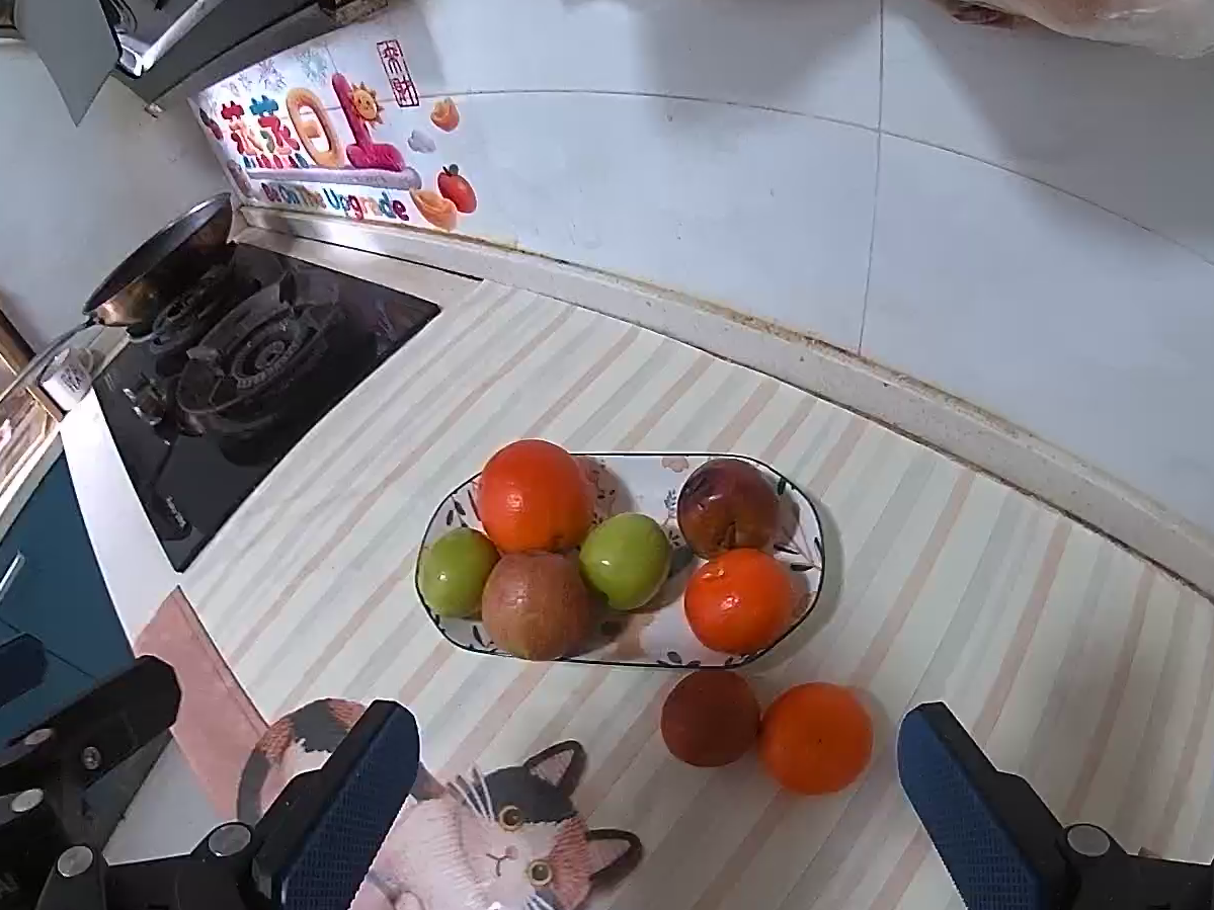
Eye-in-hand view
(1) Once the picture is given a quarter turn to the right, is the green apple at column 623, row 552 positioned lower or higher than the orange at column 814, row 730?
Solution: higher
(2) Moving the center of a region of interest from the orange at column 814, row 730 over to the green apple, is the horizontal move to the left or right?
Solution: left
